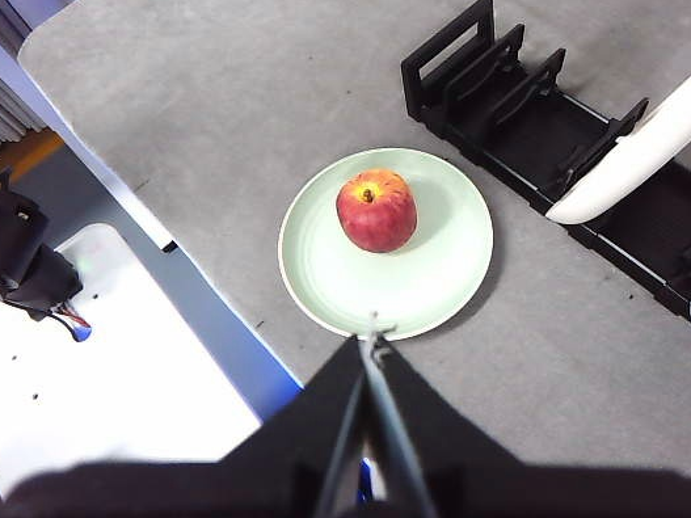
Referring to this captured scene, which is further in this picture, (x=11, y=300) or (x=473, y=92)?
(x=473, y=92)

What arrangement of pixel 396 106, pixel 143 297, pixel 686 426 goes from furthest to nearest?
pixel 396 106 → pixel 143 297 → pixel 686 426

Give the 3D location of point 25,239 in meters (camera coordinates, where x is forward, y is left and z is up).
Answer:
(0.486, 0.256, 0.016)

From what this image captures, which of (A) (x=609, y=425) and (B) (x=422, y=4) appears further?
(B) (x=422, y=4)

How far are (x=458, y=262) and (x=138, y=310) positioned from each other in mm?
312

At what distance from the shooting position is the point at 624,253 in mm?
498

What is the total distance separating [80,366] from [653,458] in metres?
0.499

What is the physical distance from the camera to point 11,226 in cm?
47.4

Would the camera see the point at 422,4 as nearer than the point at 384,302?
No

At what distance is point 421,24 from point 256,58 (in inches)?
7.92

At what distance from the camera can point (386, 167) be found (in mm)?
594

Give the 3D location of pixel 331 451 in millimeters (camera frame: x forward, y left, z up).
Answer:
(84, 2, -27)

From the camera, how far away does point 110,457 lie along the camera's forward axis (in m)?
0.528

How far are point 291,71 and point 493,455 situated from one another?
0.661 metres

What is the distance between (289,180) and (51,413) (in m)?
0.311

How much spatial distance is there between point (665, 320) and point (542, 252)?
11.4cm

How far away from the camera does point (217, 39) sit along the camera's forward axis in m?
0.733

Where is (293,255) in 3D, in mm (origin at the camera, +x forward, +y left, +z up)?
(575, 51, 4)

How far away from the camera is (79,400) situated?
0.557 meters

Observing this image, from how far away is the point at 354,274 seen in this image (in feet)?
1.842

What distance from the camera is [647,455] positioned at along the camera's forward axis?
44.9 centimetres

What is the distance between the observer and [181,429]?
0.528 meters

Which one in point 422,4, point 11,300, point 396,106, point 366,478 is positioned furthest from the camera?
point 422,4
